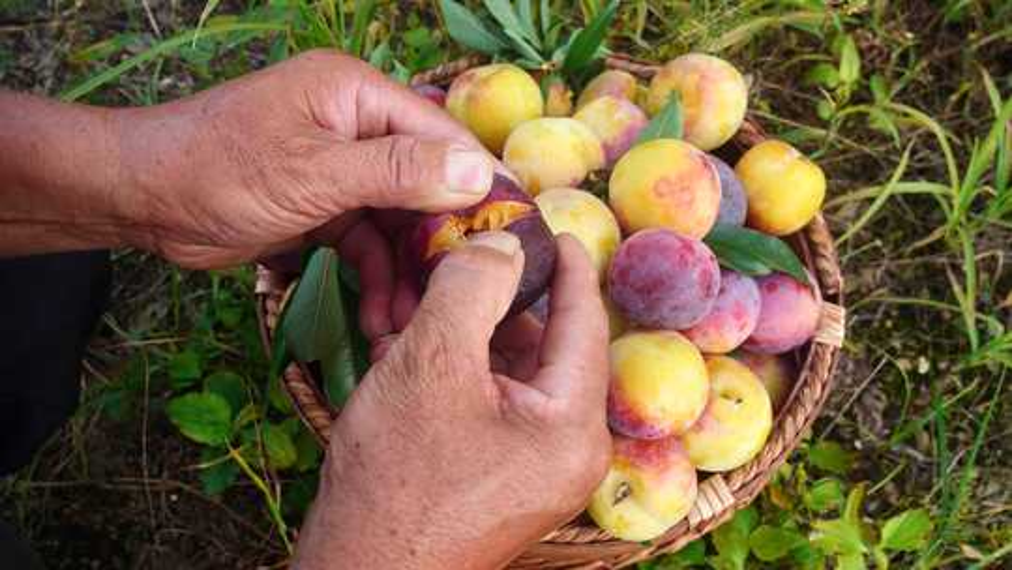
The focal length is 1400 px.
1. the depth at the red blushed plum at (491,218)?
56.3 centimeters
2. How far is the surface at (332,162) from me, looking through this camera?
54.3 centimeters
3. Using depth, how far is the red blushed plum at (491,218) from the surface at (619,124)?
13.9 centimeters
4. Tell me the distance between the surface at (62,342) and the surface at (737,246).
34.1 centimeters
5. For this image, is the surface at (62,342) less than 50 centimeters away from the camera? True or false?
false
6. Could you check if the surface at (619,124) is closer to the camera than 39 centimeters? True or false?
false
